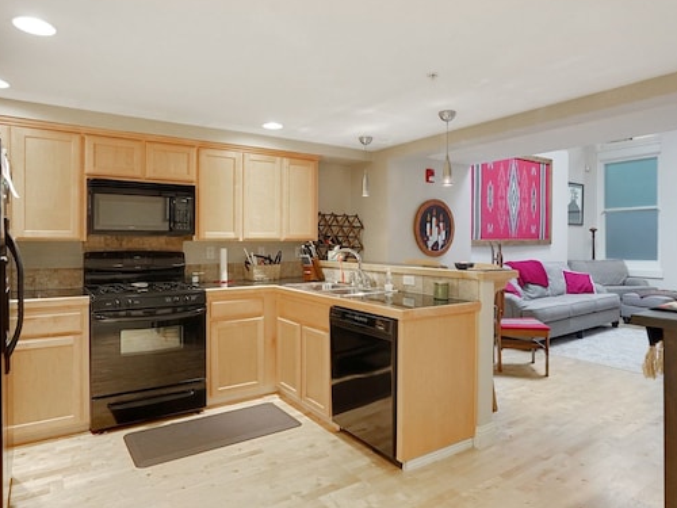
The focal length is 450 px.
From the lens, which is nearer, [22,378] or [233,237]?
[22,378]

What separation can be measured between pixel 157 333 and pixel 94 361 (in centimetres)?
45

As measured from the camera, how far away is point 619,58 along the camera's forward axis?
255 cm

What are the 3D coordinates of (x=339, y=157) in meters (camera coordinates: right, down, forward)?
(0.00, -1.04, 4.81)

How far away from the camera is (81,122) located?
336 centimetres

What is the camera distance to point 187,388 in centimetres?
340

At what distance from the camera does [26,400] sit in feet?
9.51

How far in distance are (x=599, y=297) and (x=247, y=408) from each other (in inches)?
211

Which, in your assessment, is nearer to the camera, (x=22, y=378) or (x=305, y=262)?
(x=22, y=378)

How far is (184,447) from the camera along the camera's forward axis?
9.44ft

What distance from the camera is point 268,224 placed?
4240mm

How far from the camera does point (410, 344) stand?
259 cm

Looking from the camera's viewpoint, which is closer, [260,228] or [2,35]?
[2,35]

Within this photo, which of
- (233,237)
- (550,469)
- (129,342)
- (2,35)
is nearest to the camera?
(2,35)

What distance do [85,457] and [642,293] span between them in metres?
7.69

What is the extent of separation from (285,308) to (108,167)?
5.85ft

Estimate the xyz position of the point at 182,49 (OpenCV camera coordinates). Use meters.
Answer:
(-0.86, -1.13, 2.42)

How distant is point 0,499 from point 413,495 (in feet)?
6.13

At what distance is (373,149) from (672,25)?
3.04 metres

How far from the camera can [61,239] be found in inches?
130

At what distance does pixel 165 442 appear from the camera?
296 centimetres

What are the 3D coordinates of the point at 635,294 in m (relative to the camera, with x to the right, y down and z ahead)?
(4.57, 0.62, 7.01)

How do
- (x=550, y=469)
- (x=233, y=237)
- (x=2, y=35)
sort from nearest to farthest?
(x=2, y=35), (x=550, y=469), (x=233, y=237)
